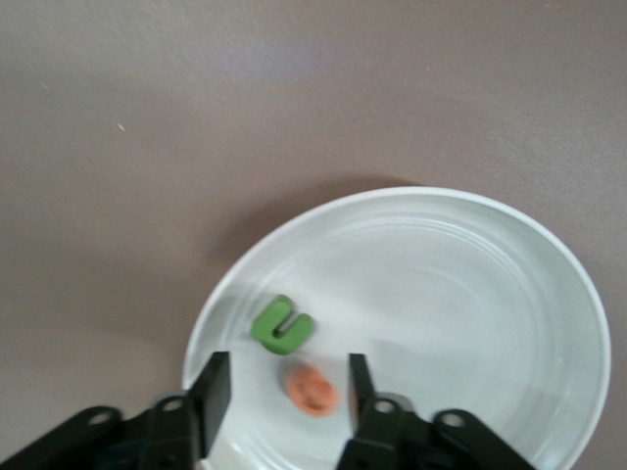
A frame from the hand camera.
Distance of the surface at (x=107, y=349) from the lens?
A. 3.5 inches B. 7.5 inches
B.
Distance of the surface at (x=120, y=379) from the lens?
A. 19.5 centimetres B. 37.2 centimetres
A.
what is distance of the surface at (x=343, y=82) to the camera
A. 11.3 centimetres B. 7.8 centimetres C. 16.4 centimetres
C.
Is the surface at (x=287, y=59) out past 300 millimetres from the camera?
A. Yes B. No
B.
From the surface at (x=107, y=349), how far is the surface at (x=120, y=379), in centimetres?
1.8 centimetres
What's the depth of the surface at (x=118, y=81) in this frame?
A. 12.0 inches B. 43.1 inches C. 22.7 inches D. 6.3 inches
D.
